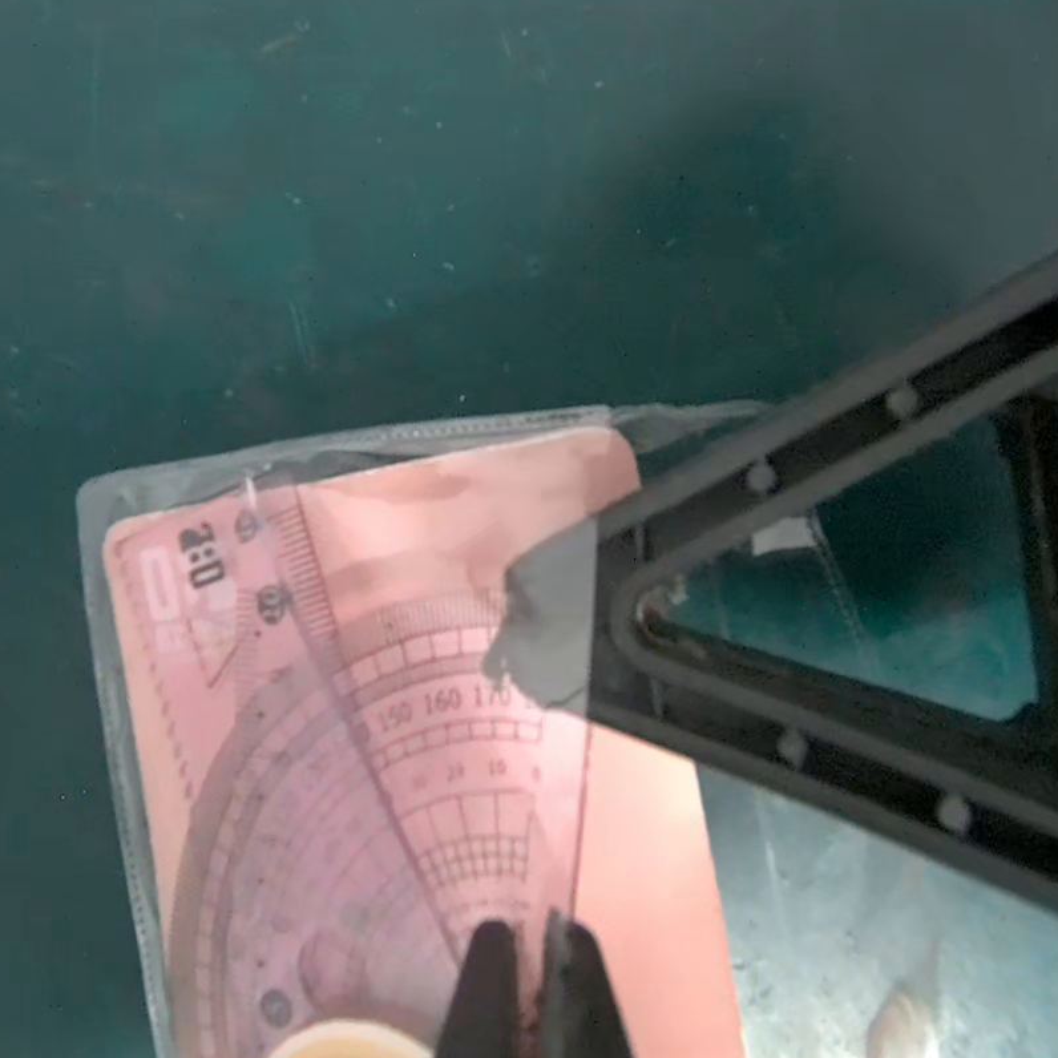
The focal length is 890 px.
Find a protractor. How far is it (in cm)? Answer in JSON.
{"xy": [395, 790], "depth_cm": 10.4}
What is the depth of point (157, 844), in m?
0.111
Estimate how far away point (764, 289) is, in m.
0.148
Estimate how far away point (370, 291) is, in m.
0.139
